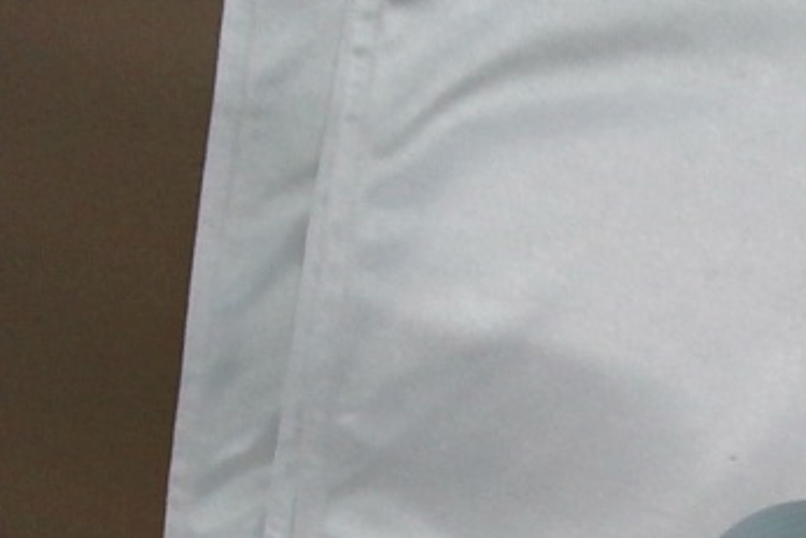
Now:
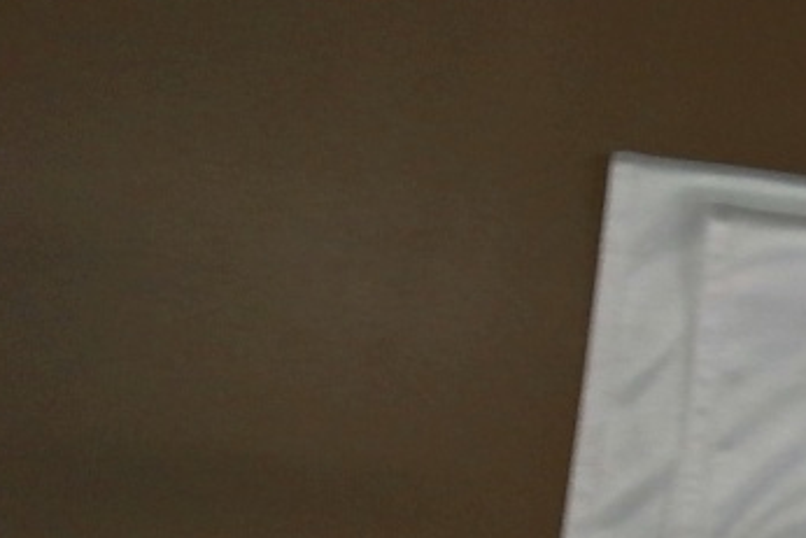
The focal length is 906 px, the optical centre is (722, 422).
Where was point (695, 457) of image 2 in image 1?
[365, 9]
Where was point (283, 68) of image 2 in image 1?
out of view
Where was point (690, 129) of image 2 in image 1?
out of view
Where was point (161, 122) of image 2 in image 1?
out of view
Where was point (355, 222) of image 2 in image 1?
out of view
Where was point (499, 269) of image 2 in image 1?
out of view
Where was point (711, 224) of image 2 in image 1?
out of view
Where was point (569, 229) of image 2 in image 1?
out of view
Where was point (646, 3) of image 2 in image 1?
out of view
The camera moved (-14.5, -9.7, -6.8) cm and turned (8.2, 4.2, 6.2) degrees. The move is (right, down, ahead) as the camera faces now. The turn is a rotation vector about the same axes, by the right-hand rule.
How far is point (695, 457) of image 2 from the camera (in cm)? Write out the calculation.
In image 1: (365, 9)
Lens distortion: small
Without the rotation = (365, 9) rotated by (-8.2, -4.2, -6.2) degrees = (271, 189)
Shift in x = 271 - 695 = -424 px
Pixels from centre = 271 - 722 = -451 px
Depth = (focal length × move right - pixels from centre × move ahead) / shift = (906 × (-14.5) - (-451) × (-6.8)) / (-424) = (-13137 - 3066.8) / (-424) = -16203.8 / (-424) = 38.2 cm
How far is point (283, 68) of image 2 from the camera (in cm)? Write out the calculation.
In image 1: out of view, so can't triangulate
Depth by eye ≈ 35.7 cm
